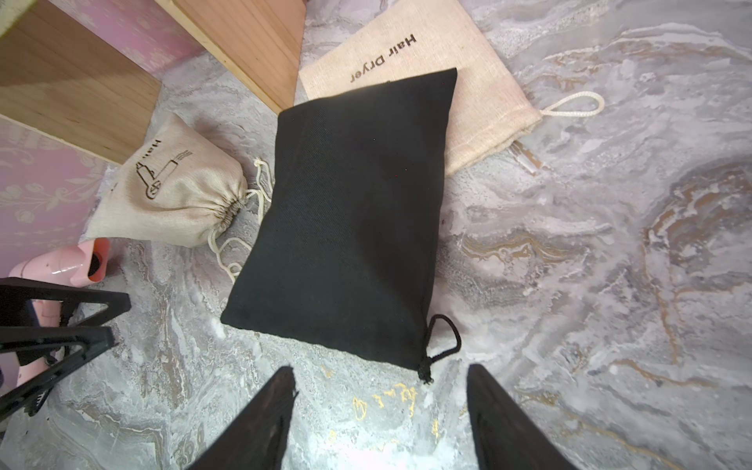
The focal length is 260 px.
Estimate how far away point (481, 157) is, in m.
0.241
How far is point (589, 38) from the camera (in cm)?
23.3
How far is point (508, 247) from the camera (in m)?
0.214
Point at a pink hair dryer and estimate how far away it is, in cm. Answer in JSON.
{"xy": [74, 266], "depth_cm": 40.5}
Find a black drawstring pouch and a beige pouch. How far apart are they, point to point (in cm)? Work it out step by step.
Black drawstring pouch: at (335, 282), depth ~ 19.1 cm
Beige pouch: at (424, 36), depth ~ 30.8 cm
Difference across the image ~ 26.1 cm
Depth difference = 30.8 - 19.1 = 11.7 cm
Distance = sqrt(difference across the image**2 + depth difference**2) = sqrt(26.1**2 + 11.7**2) = 28.6 cm
